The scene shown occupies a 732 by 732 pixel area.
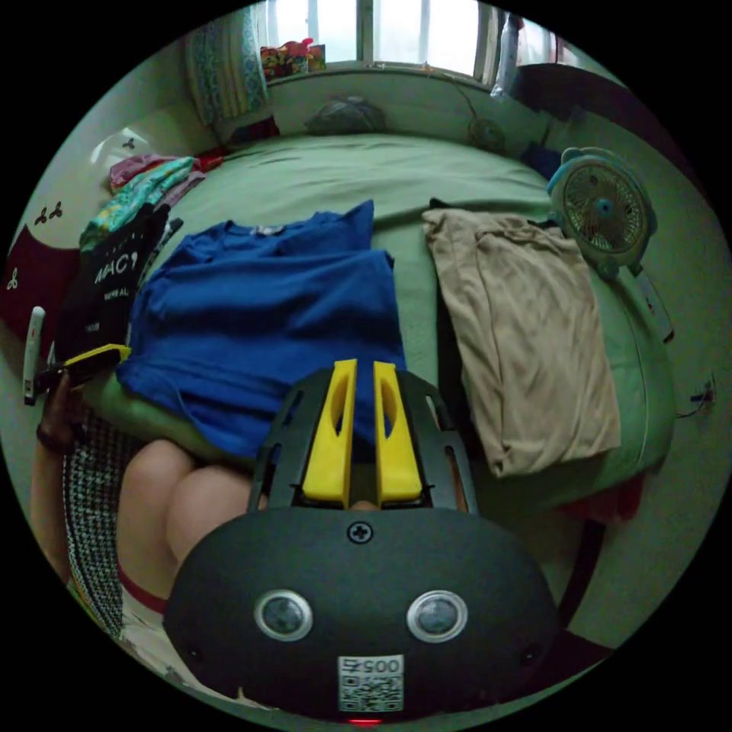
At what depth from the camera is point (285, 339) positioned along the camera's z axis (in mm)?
270

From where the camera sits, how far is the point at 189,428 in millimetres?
237

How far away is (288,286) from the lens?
300 mm

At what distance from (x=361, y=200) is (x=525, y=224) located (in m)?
0.357

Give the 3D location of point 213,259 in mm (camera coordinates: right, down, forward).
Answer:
(-310, -222, 328)

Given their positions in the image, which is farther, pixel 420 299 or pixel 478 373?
pixel 420 299

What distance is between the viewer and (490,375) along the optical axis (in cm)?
19.9

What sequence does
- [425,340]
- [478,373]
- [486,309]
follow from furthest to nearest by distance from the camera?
[425,340] → [486,309] → [478,373]

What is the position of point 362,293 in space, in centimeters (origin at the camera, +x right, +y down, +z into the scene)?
(-0.9, -10.4, 27.6)

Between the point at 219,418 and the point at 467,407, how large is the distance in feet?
0.981

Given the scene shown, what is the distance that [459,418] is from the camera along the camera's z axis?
8.40 inches

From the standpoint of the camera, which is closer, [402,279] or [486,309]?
[486,309]

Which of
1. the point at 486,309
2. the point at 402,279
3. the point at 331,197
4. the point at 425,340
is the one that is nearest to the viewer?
the point at 486,309

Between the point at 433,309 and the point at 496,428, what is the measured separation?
17.4 centimetres

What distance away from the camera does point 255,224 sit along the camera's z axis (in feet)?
1.233

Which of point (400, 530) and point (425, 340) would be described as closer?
point (400, 530)

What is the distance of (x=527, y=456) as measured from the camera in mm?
166

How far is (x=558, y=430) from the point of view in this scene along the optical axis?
18.0cm

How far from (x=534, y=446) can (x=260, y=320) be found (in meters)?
0.372

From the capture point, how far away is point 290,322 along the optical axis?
0.278 meters

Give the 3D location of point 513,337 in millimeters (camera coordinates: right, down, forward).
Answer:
(167, -39, 214)

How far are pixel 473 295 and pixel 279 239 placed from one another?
13.43 inches

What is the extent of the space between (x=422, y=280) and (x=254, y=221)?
0.410 metres
